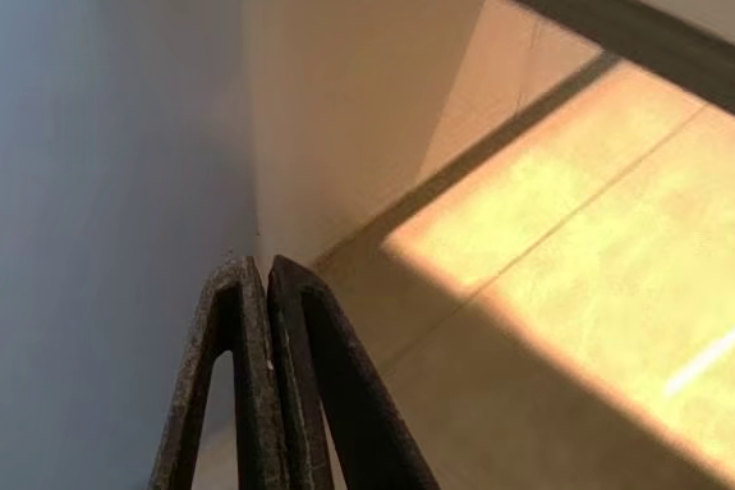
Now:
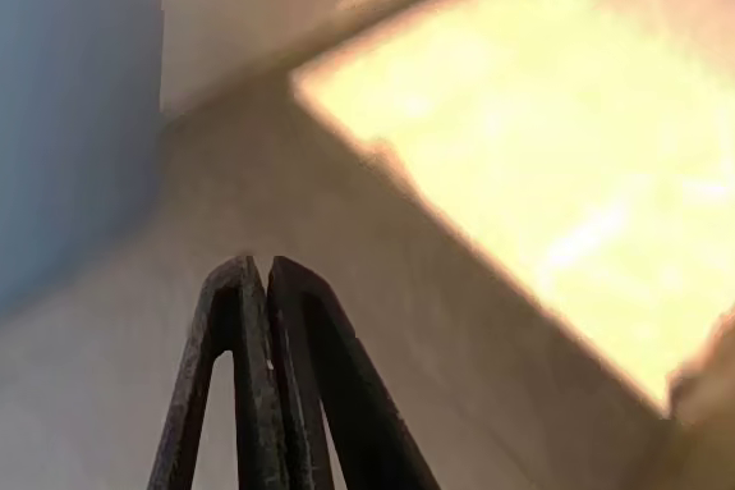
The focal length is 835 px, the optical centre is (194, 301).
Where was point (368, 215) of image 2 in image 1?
[477, 360]
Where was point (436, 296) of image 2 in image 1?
[556, 438]
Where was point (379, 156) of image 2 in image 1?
[481, 297]
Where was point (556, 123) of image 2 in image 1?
[660, 245]
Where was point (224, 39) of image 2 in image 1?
[318, 216]
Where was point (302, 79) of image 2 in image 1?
[400, 233]
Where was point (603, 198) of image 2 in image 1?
[721, 318]
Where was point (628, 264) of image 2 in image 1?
out of view
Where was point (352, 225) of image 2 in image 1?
[462, 372]
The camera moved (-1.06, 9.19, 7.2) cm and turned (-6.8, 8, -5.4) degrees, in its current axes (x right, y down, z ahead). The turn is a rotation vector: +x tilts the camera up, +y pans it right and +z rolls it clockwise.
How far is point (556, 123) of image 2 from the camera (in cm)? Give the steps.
Same point in image 1: (660, 245)
Lens distortion: small
With the camera's turn undone = (660, 245) rotated by (6.8, -8, 5.4) degrees = (529, 188)
Shift in y = 188 − 123 = 65 px
Pixels from centre = 188 − 301 = -113 px
Depth = (focal length × move down − pixels from centre × move ahead) / shift = (835 × 9.19 − (-113) × 7.2) / 65 = (7673.65 − (-813.6)) / 65 = 8487.25 / 65 = 130.6 cm
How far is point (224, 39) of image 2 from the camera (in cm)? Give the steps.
Same point in image 1: (318, 216)
Lens distortion: small
With the camera's turn undone = (318, 216) rotated by (6.8, -8, 5.4) degrees = (214, 122)
Shift in y = 122 − 39 = 83 px
Pixels from centre = 122 − 301 = -179 px
Depth = (focal length × move down − pixels from centre × move ahead) / shift = (835 × 9.19 − (-179) × 7.2) / 83 = (7673.65 − (-1288.8)) / 83 = 8962.45 / 83 = 108.0 cm
